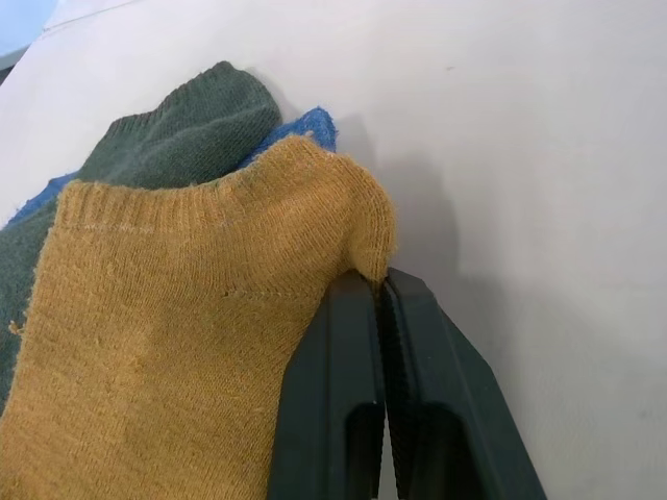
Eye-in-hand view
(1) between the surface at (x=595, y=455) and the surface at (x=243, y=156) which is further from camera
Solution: the surface at (x=243, y=156)
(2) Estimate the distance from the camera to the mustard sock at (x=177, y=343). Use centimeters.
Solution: ~10.0 cm
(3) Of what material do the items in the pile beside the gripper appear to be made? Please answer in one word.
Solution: Fabric
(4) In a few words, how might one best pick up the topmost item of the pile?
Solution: Pinch its ribbed edge gently.
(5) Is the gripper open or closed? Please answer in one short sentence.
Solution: The gripper is closed or very nearly closed.
